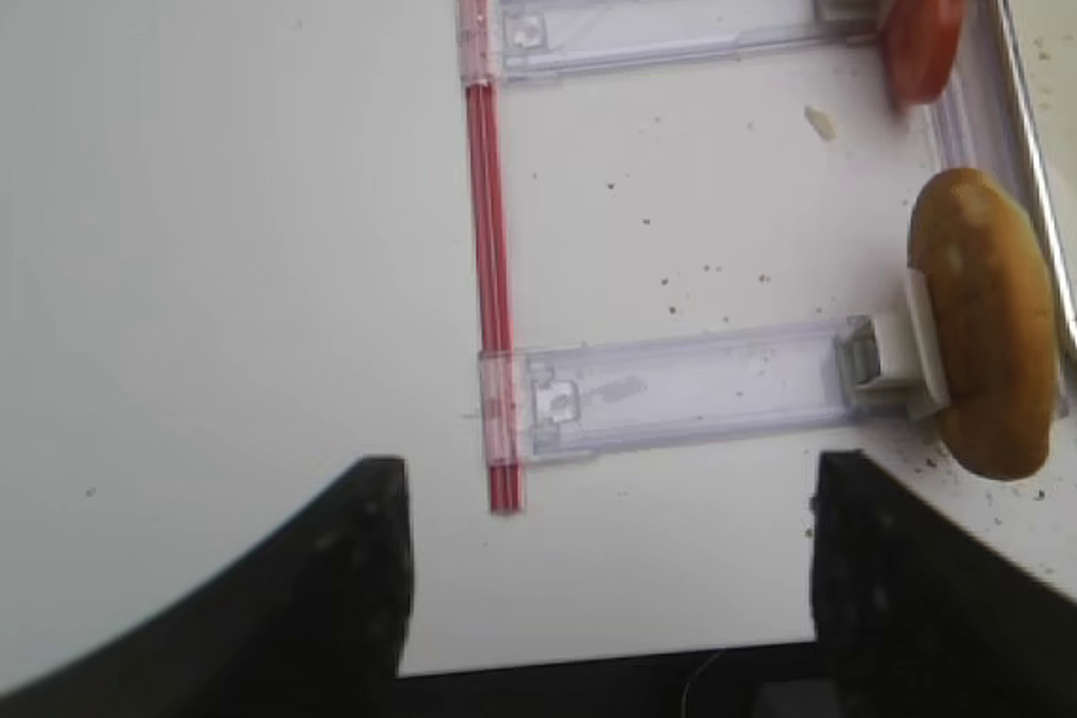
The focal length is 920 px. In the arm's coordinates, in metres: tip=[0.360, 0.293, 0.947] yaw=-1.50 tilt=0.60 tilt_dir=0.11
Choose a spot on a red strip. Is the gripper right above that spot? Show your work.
Red strip: pixel (488, 155)
Where the gripper would land: (620, 519)
Error right in the picture ≈ -0.046 m
Error up in the picture ≈ 0.130 m
Picture right, in the arm's axes = (cos(yaw), sin(yaw)) = (cos(-1.50), sin(-1.50)) = (0.071, -0.997)
Picture up, in the arm's axes = (-sin(yaw), cos(yaw)) = (0.997, 0.071)
Move = error right * picture right + error up * picture up = -0.046 * (0.071, -0.997) + 0.130 * (0.997, 0.071) = (0.126, 0.055) m
Goal = tip + move = (0.360, 0.293) + (0.126, 0.055) = (0.486, 0.348) m
Length of the move = sqrt(0.126^2 + 0.055^2) = 0.137 m
Lined up (within 0.02 m)? 0.137 >= 0.02, so no
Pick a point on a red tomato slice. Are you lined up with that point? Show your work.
Red tomato slice: pixel (921, 36)
Where the gripper would land: (620, 519)
Error right in the picture ≈ 0.097 m
Error up in the picture ≈ 0.148 m
Picture right, in the arm's axes = (cos(yaw), sin(yaw)) = (cos(-1.50), sin(-1.50)) = (0.071, -0.997)
Picture up, in the arm's axes = (-sin(yaw), cos(yaw)) = (0.997, 0.071)
Move = error right * picture right + error up * picture up = 0.097 * (0.071, -0.997) + 0.148 * (0.997, 0.071) = (0.154, -0.086) m
Goal = tip + move = (0.360, 0.293) + (0.154, -0.086) = (0.514, 0.207) m
Length of the move = sqrt(0.154^2 + (-0.086)^2) = 0.176 m
Lined up (within 0.02 m)? 0.176 >= 0.02, so no
